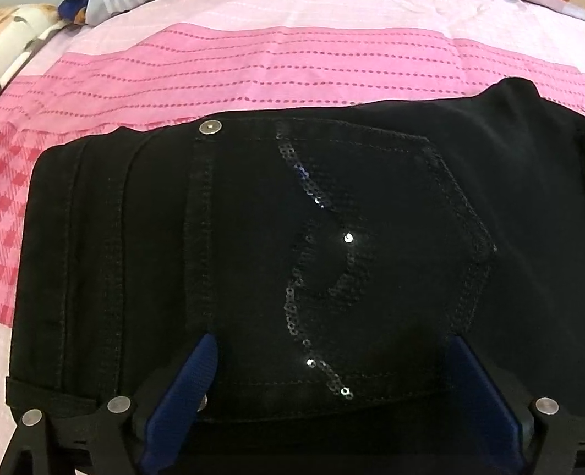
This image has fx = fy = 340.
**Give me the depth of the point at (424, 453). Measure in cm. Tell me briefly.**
9.9 cm or so.

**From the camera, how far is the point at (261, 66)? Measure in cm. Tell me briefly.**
Its depth is about 24.0 cm.

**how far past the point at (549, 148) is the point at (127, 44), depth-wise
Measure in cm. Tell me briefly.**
Just about 13.7 cm.

